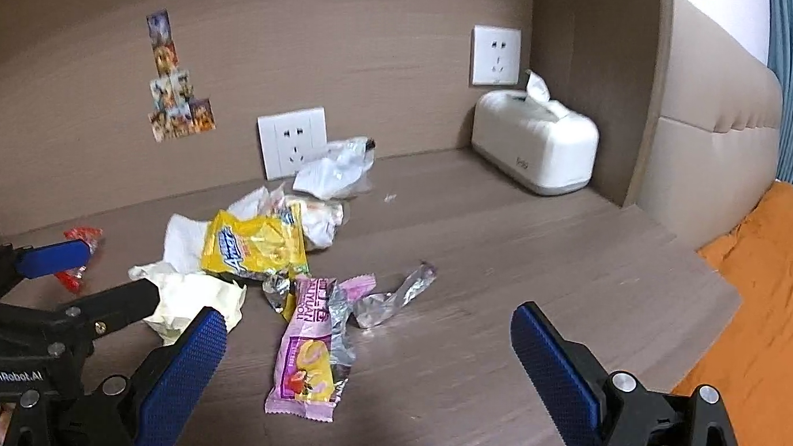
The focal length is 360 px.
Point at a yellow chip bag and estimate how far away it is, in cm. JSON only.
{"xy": [262, 246], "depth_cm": 26.8}
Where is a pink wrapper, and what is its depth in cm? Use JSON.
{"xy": [304, 381], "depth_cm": 19.3}
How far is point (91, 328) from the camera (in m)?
0.10
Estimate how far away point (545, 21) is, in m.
0.41
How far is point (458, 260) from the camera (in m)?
0.31
